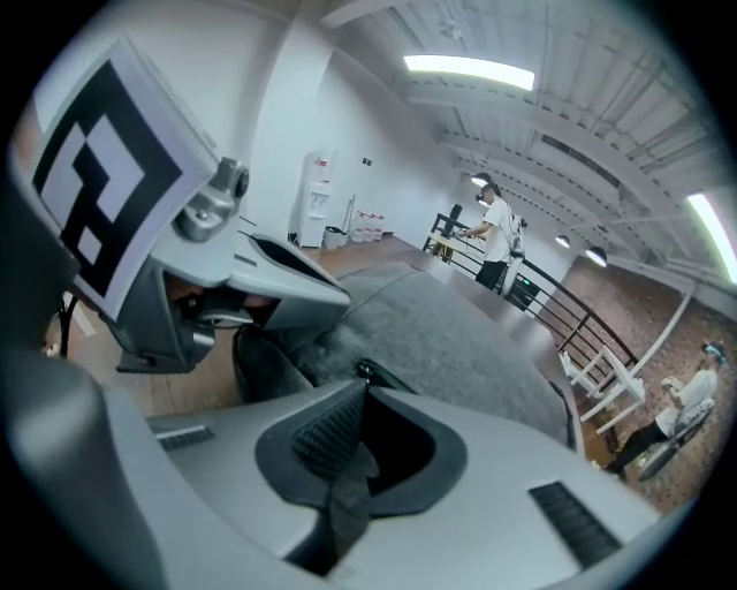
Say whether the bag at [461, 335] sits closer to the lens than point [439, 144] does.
yep
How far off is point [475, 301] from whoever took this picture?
It's roughly 0.54 meters from the lens.
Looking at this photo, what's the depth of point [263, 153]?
It's about 1.29 meters away.
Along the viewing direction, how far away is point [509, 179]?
The depth is 3.73 meters.
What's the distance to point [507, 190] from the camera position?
I'd say 4.02 meters.
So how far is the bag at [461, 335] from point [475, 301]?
About 0.48 meters, straight-line.
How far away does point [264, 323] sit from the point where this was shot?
0.09 meters.
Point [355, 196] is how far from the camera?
Looks like 2.65 meters.
